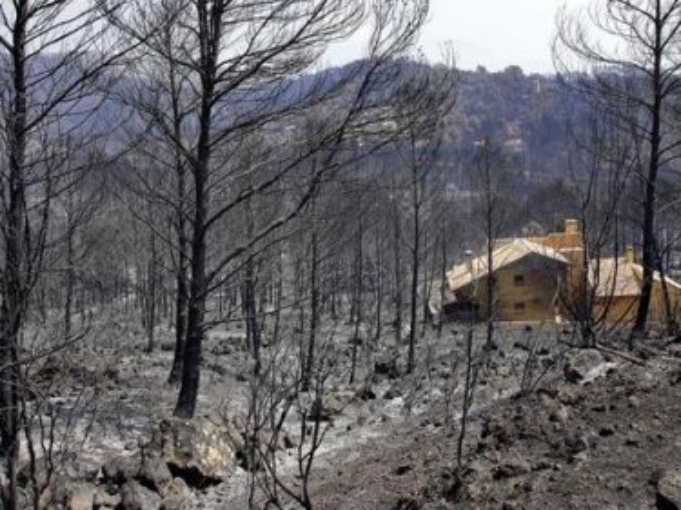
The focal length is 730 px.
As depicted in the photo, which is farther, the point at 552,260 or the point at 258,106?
the point at 552,260

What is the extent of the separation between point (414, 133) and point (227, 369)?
25.4 feet

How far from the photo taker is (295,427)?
31.1 feet

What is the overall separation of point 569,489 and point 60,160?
179 inches

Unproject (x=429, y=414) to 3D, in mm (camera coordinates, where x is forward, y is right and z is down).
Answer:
(8945, 1072, 1937)

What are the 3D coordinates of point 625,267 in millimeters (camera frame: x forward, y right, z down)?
(25055, 9604, 422)

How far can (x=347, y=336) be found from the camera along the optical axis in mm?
27053

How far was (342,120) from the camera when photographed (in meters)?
9.18

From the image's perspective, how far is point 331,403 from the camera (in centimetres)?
1036

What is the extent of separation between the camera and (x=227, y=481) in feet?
23.4

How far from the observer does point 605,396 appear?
17.9 ft

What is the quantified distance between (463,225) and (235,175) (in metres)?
39.7

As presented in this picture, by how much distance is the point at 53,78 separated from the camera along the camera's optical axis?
667cm

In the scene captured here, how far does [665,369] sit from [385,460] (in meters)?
2.40

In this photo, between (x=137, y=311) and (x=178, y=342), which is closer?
(x=178, y=342)

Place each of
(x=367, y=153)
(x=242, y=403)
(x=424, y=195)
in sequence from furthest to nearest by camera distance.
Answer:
(x=424, y=195), (x=242, y=403), (x=367, y=153)

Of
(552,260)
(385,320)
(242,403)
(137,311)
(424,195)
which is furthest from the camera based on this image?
(137,311)

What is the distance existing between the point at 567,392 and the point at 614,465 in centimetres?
146

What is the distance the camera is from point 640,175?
436 inches

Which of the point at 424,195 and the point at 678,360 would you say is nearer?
the point at 678,360

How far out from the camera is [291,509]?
19.0 ft

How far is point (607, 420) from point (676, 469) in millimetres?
923

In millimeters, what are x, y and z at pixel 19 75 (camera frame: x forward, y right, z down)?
(6423, -2876, -1607)
